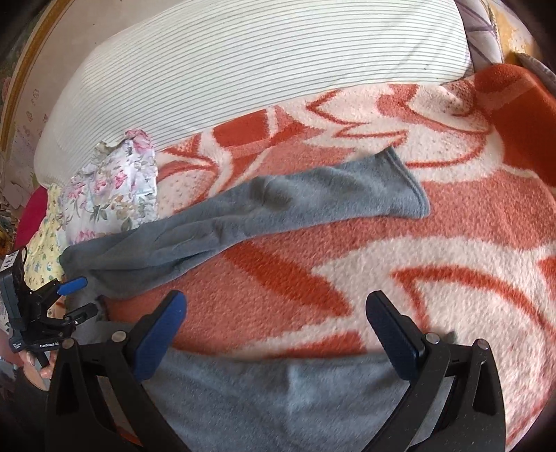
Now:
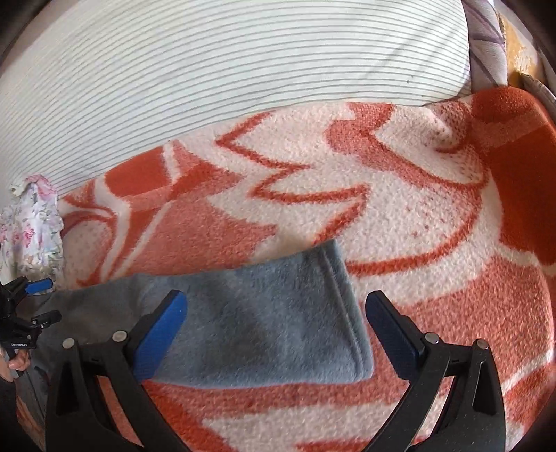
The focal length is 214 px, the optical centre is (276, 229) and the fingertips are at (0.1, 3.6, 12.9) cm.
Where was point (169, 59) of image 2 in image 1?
[272, 52]
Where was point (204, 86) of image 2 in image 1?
[294, 71]
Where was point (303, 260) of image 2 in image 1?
[375, 158]
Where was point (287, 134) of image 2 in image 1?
[352, 103]
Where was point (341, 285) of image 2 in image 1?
[400, 165]
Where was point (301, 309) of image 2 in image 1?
[379, 177]
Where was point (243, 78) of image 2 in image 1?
[321, 68]
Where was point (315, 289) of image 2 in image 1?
[385, 168]
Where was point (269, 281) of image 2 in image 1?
[357, 168]
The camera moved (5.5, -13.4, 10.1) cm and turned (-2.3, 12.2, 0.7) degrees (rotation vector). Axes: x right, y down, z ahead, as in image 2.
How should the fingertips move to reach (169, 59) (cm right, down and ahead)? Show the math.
Same point in image 1: (272, 52)
Lens distortion: too large to triangulate
Depth by eye ≈ 16.7 cm
Right of the camera ≈ -12.5 cm
Down from the camera ≈ -19.8 cm
Offset = (right, down, depth) − fingertips = (-12.5, -19.8, 16.7) − (0.1, 3.6, 12.9) = (-12.6, -23.4, 3.8) cm
Between the fingers? no
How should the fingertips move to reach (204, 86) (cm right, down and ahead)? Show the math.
Same point in image 1: (294, 71)
Lens distortion: too large to triangulate
Depth by eye ≈ 20.3 cm
Right of the camera ≈ -8.6 cm
Down from the camera ≈ -17.0 cm
Offset = (right, down, depth) − fingertips = (-8.6, -17.0, 20.3) − (0.1, 3.6, 12.9) = (-8.7, -20.6, 7.4) cm
Between the fingers? no
